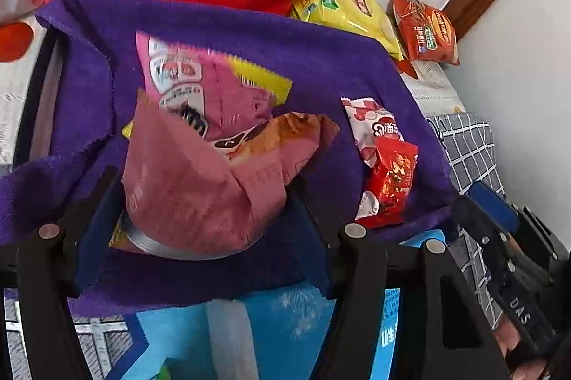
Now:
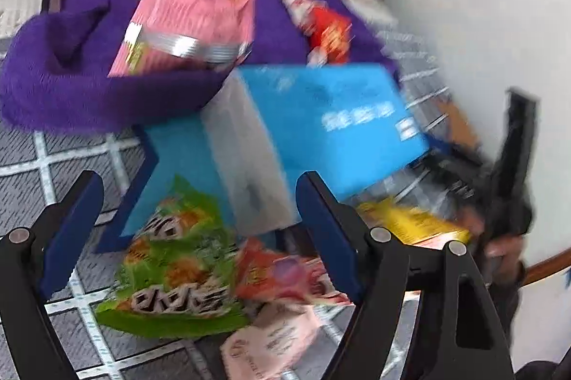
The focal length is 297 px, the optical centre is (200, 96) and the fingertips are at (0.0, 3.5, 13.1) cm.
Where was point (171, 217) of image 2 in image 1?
out of view
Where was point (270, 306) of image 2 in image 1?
out of view
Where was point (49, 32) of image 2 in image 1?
[22, 193]
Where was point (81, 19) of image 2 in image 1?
[70, 166]
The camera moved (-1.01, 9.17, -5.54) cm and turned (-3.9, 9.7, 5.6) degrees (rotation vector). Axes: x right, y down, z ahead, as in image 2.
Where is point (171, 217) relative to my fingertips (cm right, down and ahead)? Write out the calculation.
Same point in image 1: out of view, so can't triangulate
Estimated depth ≈ 11.6 cm
Right of the camera ≈ -1.2 cm
Down from the camera ≈ 5.0 cm
From the fingertips = (right, down, depth) - fingertips = (-1.2, 5.0, 11.6) - (0.0, 3.5, 13.1) = (-1.2, 1.5, -1.5) cm
If I closed now, would that point be between the fingertips? maybe
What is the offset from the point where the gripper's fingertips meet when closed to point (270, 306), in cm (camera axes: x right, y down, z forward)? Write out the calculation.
Same point in image 1: out of view, so can't triangulate
Estimated depth ≈ 12.8 cm
Right of the camera ≈ 3.8 cm
Down from the camera ≈ 11.4 cm
From the fingertips = (right, down, depth) - fingertips = (3.8, 11.4, 12.8) - (0.0, 3.5, 13.1) = (3.8, 7.9, -0.3) cm
If I closed now, would that point be between the fingertips? no
